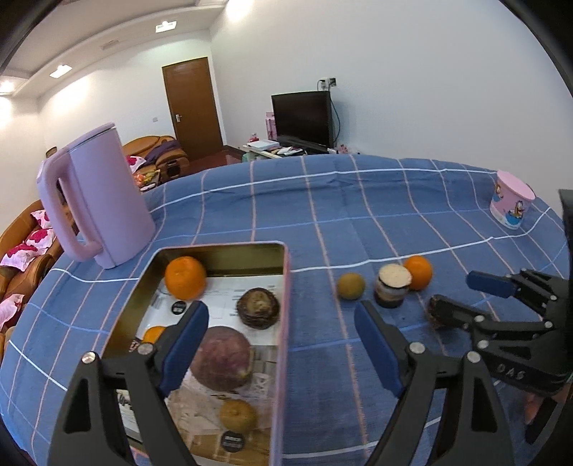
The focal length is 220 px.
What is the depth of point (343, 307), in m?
0.195
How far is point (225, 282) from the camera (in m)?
0.233
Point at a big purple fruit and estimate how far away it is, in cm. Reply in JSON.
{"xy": [222, 362], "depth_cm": 12.2}
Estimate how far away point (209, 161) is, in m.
3.573
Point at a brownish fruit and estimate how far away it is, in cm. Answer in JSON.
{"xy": [238, 415], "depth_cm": 10.8}
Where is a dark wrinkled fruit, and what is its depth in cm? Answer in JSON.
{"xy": [257, 308], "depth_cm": 17.7}
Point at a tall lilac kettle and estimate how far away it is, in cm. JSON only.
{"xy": [97, 201], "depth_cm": 22.8}
